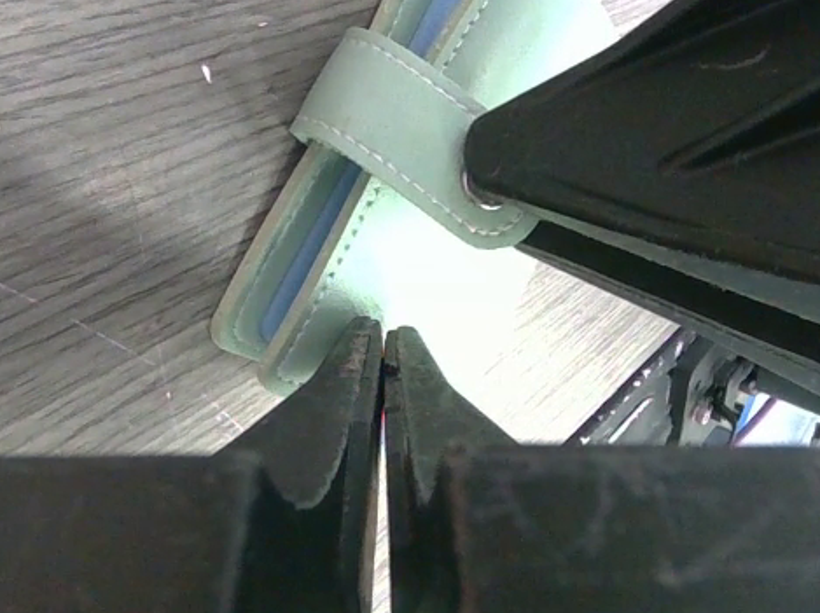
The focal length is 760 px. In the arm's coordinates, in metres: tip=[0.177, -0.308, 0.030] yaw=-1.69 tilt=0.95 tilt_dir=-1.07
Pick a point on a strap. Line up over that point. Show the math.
Strap: at (383, 110)
Where the gripper would land: (316, 308)
Error right in the picture ≈ -0.003 m
Error up in the picture ≈ 0.046 m
Picture right, in the arm's axes = (cos(yaw), sin(yaw)) = (cos(-1.69), sin(-1.69)) = (-0.119, -0.993)
Picture up, in the arm's axes = (-sin(yaw), cos(yaw)) = (0.993, -0.119)
Move = error right * picture right + error up * picture up = -0.003 * (-0.119, -0.993) + 0.046 * (0.993, -0.119) = (0.046, -0.002) m
New position = tip + move = (0.177, -0.308) + (0.046, -0.002) = (0.223, -0.310) m
Length of the move = sqrt(0.046^2 + (-0.002)^2) = 0.046 m
Lined up before the move (within 0.02 m)? 0.046 >= 0.02, so no
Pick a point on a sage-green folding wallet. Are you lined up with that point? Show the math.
Sage-green folding wallet: at (420, 266)
Where the gripper would land: (316, 308)
Error right in the picture ≈ 0.011 m
Error up in the picture ≈ 0.012 m
Picture right, in the arm's axes = (cos(yaw), sin(yaw)) = (cos(-1.69), sin(-1.69)) = (-0.119, -0.993)
Picture up, in the arm's axes = (-sin(yaw), cos(yaw)) = (0.993, -0.119)
Move = error right * picture right + error up * picture up = 0.011 * (-0.119, -0.993) + 0.012 * (0.993, -0.119) = (0.011, -0.012) m
New position = tip + move = (0.177, -0.308) + (0.011, -0.012) = (0.188, -0.320) m
Length of the move = sqrt(0.011^2 + (-0.012)^2) = 0.016 m
Lined up (within 0.02 m)? 0.016 < 0.02, so yes
